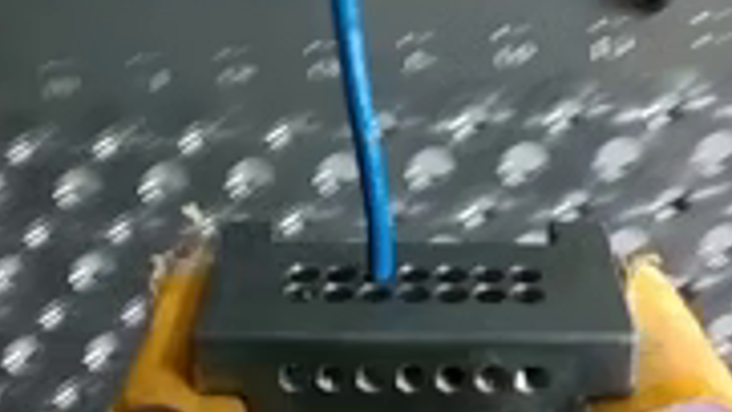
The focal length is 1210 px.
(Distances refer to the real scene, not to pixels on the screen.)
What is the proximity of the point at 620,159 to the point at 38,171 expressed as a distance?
0.128 meters

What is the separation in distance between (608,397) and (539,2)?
14.4cm

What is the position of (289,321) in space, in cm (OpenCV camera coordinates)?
(-0.7, 1.1, 11.5)

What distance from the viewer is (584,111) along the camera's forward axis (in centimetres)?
25.0

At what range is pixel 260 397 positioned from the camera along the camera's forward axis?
11.6cm

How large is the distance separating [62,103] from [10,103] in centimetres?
1.2

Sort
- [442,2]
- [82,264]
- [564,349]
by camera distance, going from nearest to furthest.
1. [564,349]
2. [442,2]
3. [82,264]

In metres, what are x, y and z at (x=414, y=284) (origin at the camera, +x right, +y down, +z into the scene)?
(0.005, 0.008, 0.121)

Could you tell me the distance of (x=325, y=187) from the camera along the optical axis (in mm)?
265

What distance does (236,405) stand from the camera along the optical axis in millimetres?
116

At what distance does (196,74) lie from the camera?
0.262 m

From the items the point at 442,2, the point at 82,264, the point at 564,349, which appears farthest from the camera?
the point at 82,264

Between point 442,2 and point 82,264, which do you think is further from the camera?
point 82,264

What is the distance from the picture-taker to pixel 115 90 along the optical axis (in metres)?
0.266

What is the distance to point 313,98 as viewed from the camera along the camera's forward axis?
0.259m

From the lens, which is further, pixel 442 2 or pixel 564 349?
pixel 442 2

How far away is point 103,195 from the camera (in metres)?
0.274

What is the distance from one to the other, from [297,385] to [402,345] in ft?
0.036

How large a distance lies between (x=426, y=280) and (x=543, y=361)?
15 millimetres

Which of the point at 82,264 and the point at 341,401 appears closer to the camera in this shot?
the point at 341,401

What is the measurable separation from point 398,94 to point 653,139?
0.054 m

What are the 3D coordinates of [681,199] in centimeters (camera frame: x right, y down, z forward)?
(6.6, -0.1, 25.2)

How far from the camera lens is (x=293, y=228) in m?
0.269
